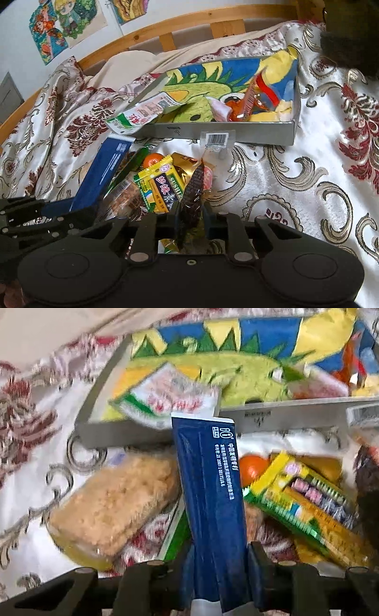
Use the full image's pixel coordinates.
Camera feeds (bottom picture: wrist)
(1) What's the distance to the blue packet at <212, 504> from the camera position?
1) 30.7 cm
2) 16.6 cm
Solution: 2)
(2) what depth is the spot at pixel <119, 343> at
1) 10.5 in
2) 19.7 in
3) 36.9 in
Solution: 2)
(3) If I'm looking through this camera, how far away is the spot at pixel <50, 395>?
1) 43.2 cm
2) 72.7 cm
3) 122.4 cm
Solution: 1)
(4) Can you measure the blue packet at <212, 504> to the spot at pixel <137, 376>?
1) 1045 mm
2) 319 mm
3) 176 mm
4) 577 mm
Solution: 2)
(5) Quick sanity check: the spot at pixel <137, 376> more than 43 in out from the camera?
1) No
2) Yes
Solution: 1)
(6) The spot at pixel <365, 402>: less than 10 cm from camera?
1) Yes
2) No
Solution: 2)
